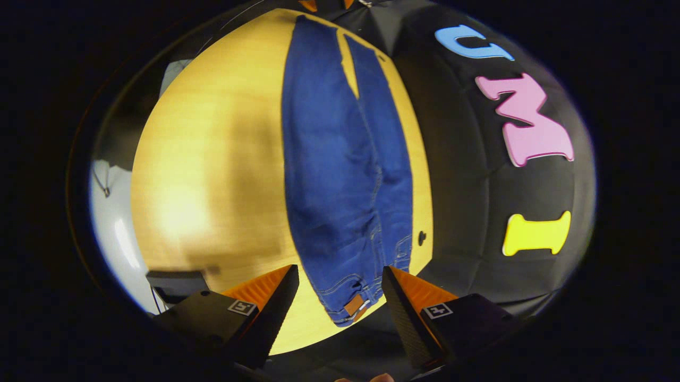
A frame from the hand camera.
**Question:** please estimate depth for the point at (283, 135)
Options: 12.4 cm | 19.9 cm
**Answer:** 19.9 cm

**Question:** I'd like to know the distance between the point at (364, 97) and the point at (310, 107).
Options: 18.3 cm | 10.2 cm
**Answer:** 18.3 cm

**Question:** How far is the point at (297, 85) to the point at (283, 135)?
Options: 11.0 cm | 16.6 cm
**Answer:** 11.0 cm

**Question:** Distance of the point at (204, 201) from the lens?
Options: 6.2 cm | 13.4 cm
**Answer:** 13.4 cm

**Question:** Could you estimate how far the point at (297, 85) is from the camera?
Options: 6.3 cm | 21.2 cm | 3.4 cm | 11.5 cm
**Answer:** 21.2 cm

